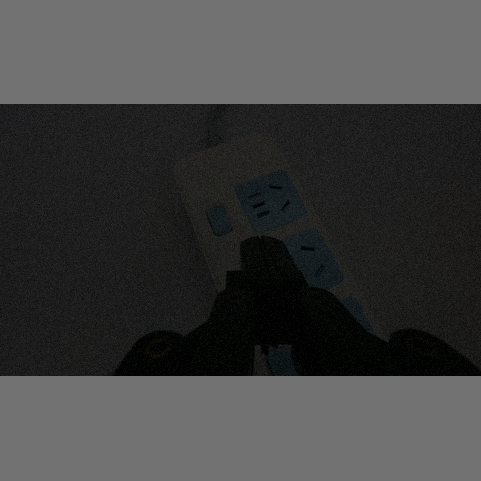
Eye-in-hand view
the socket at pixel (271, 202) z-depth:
0.15 m
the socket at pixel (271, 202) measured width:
0.03 m
